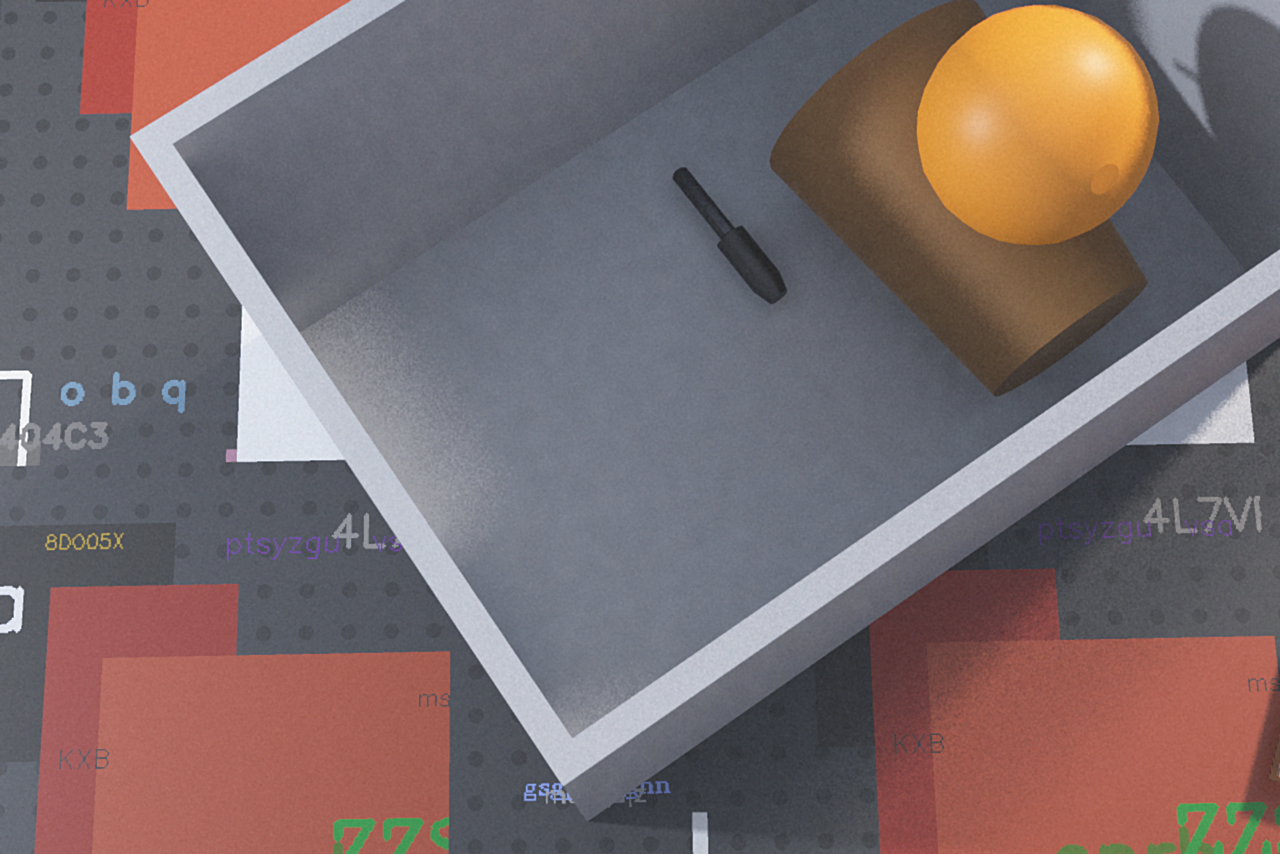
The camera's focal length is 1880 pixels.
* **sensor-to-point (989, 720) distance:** 61.5 cm
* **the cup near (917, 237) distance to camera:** 58.4 cm
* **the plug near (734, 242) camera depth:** 64.2 cm
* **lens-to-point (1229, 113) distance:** 59.9 cm
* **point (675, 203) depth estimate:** 65.8 cm
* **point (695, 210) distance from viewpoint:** 65.7 cm
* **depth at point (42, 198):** 66.3 cm
